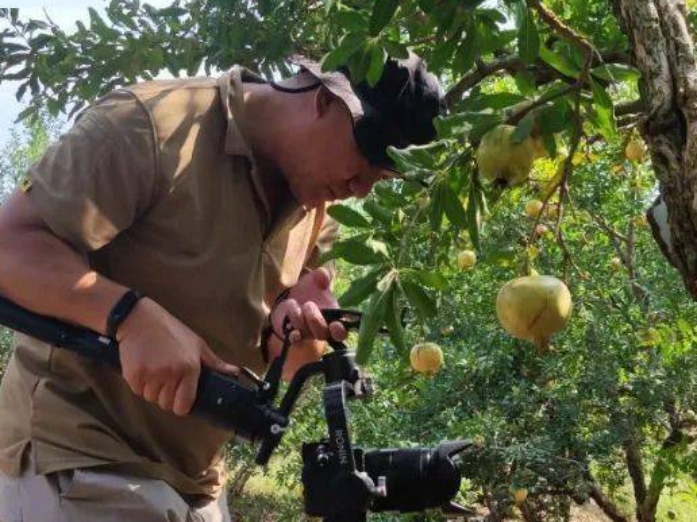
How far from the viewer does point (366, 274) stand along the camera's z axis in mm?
1245

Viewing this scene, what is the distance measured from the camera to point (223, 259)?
167cm

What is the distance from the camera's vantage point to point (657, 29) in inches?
58.9

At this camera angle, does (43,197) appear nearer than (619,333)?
Yes

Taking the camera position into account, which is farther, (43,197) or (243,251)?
(243,251)

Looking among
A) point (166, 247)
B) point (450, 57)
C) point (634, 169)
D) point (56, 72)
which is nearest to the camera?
point (450, 57)

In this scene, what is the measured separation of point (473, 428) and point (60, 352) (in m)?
2.70

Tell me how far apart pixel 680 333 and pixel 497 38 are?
2.44 m

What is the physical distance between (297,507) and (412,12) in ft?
12.1

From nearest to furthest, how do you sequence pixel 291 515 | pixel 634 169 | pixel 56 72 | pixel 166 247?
1. pixel 166 247
2. pixel 56 72
3. pixel 634 169
4. pixel 291 515

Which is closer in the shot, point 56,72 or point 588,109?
point 588,109

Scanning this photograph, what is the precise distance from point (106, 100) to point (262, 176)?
12.5 inches

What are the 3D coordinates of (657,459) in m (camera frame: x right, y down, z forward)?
(1.24, 0.80, 3.94)

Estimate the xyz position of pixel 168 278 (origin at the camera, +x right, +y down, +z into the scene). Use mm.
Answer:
(-300, 29, 1631)

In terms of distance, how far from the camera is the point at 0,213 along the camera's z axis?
1478mm

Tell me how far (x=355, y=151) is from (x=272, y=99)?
186mm

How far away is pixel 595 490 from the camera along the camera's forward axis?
4218mm

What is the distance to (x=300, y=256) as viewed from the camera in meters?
1.95

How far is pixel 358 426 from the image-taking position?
14.4ft

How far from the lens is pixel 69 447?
59.4 inches

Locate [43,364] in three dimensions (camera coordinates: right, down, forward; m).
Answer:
(-0.49, 0.17, 1.57)

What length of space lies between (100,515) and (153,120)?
2.06ft

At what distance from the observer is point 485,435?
4057 millimetres
